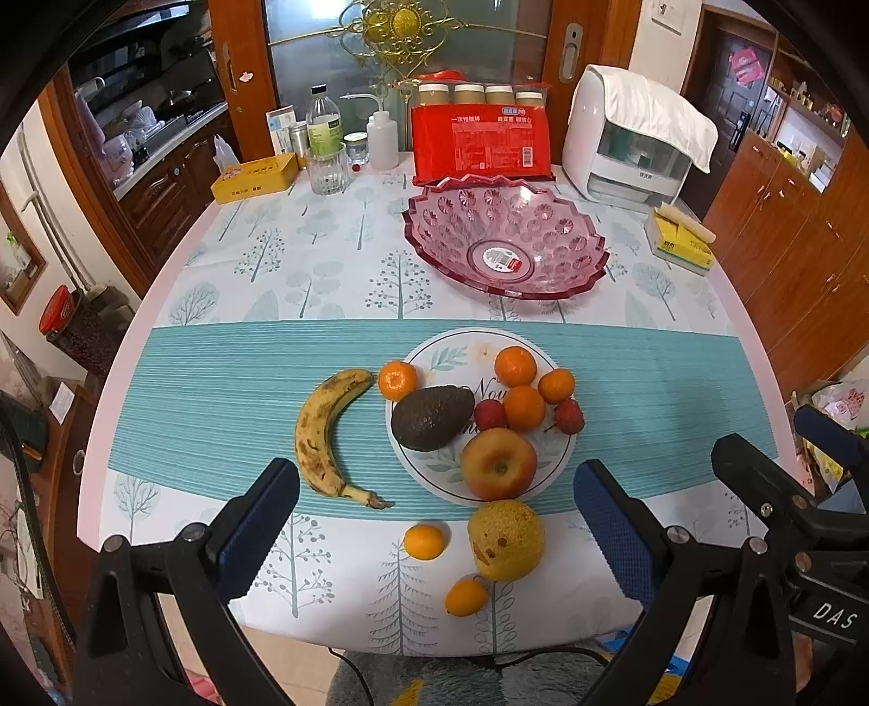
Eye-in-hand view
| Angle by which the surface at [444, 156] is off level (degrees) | 70 |
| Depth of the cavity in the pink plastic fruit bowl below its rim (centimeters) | 6.7 |
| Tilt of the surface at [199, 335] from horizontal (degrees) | 0 |
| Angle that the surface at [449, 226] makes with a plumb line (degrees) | 51 |
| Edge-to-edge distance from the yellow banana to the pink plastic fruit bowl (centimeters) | 13.8 |
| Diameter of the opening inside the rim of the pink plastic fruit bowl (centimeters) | 25.8 |
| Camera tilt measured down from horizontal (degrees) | 57 |
